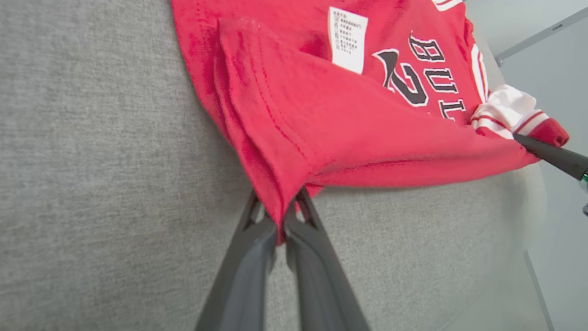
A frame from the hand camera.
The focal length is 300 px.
Input: What is the depth value of the point at (450,113)?
Output: 285mm
Input: Tell me the distance from the viewpoint to the point at (30,281).
Output: 83mm
Input: Quick sanity check: the point at (555,236) more than 690mm out from the camera? (yes/no)
Output: yes
Input: Please tell me the depth of the point at (44,218) as seen from the camera.
Output: 88mm
Input: am i right that the point at (568,83) is further from camera than the point at (304,58)
(yes/no)
Output: yes
Input: What's the z-distance of the point at (556,40) from the camera?
Output: 1036mm
Input: So how far is the point at (44,218) from the point at (30,281)?
Output: 18mm
